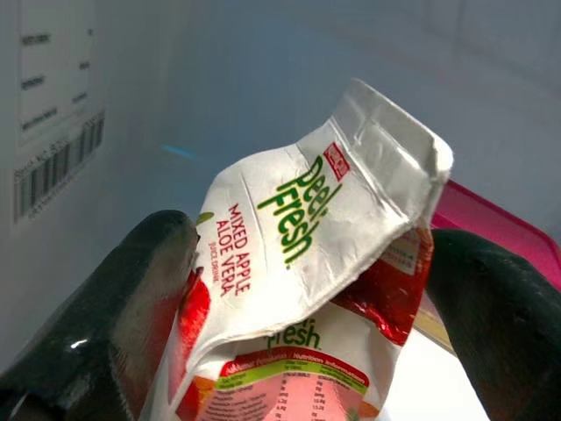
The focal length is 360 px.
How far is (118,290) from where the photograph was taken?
0.203 feet

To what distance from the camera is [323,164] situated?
96 mm

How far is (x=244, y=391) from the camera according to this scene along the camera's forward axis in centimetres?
8.0

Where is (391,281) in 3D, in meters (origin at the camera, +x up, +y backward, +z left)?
(-0.017, -0.079, -0.025)

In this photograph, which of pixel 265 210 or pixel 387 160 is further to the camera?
pixel 265 210

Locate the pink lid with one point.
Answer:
(490, 233)

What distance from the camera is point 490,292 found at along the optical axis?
69 millimetres

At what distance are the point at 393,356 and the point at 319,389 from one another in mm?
21

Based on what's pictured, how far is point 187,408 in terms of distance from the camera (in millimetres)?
80

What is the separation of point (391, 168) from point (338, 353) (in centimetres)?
4.7

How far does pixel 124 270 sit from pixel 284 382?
49mm

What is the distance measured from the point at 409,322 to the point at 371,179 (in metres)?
0.034

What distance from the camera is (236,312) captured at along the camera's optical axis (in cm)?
7.9

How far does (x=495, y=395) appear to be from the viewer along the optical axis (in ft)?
0.228

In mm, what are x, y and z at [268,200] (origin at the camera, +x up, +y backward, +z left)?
(2, -101, 4)

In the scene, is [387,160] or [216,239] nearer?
[387,160]

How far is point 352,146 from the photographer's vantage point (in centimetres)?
8.8
